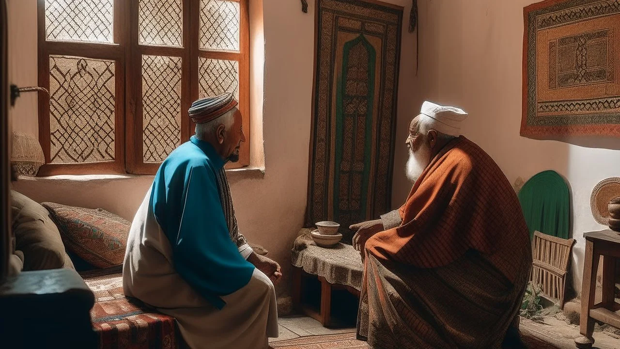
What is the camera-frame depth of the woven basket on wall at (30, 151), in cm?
333.0
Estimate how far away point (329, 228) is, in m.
4.309
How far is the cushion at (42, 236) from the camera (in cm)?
248.4
